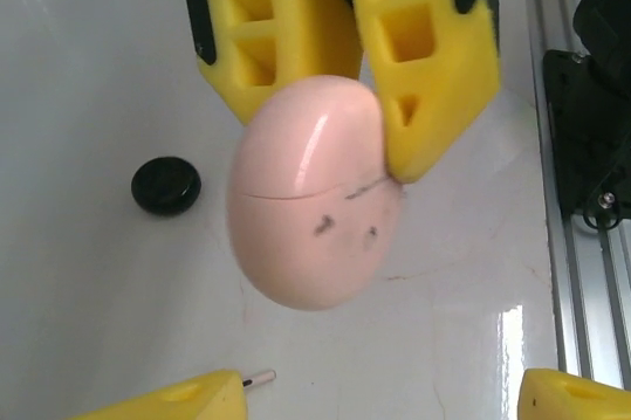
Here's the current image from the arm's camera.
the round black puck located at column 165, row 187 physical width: 4.9cm
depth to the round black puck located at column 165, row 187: 33.9cm
